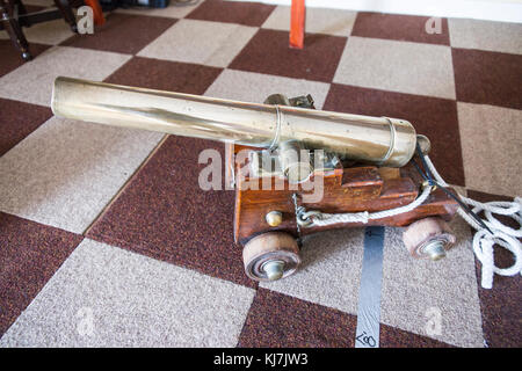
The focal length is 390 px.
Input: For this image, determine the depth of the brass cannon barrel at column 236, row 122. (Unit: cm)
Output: ~89.9 cm
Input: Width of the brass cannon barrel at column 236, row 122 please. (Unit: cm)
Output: ~9.7 cm
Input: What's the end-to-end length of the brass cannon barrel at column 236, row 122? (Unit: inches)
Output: ~33.2 in
